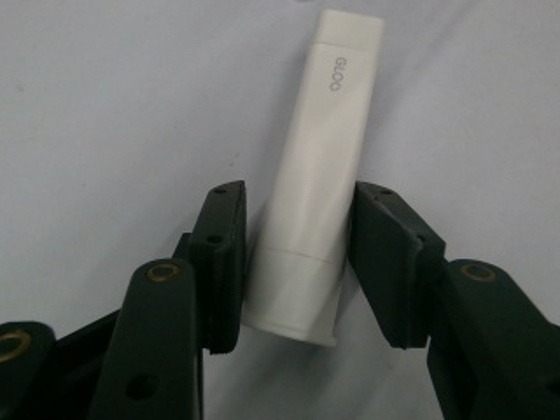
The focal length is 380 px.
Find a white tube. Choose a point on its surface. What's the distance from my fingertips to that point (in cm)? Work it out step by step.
Where the fingertips would meet: pixel (308, 217), depth ≈ 11.2 cm
White tube: pixel (315, 175), depth ≈ 8.8 cm
Ahead = object depth - fingertip depth = 8.8 - 11.2 = -2.4 cm
Right of the fingertips ≈ 0.0 cm
Down from the fingertips ≈ -1.0 cm
Straight-line distance = sqrt(ahead^2 + right^2 + down^2) = sqrt((-2.4)^2 + 0.0^2 + (-1.0)^2) = 2.6 cm
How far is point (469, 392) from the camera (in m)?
0.059
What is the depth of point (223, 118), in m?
0.123
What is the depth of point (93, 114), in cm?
12.6
